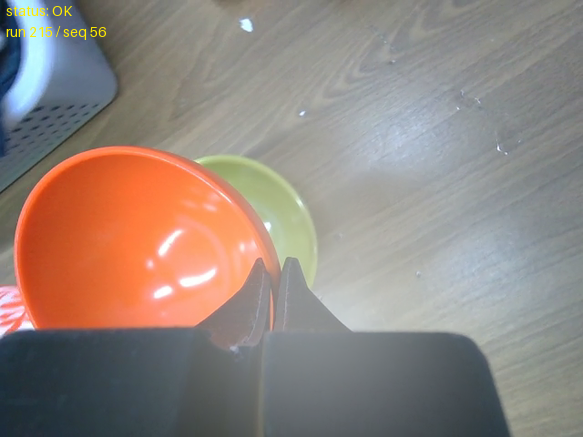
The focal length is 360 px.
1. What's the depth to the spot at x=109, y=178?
Roughly 14.6 centimeters from the viewpoint.
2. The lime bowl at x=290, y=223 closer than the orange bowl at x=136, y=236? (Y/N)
N
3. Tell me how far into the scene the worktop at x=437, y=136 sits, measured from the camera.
It's roughly 22.9 centimeters from the lens.
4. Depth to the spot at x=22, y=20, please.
Looks like 17.1 centimeters.
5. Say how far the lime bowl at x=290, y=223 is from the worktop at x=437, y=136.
They're about 11.1 centimeters apart.
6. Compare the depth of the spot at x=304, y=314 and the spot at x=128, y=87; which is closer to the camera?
the spot at x=304, y=314
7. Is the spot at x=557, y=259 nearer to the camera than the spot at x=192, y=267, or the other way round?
The spot at x=192, y=267 sits closer.
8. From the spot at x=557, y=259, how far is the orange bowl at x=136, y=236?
roughly 24.5 centimeters
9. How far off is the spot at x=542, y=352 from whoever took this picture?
Somewhere near 22.9 centimeters.
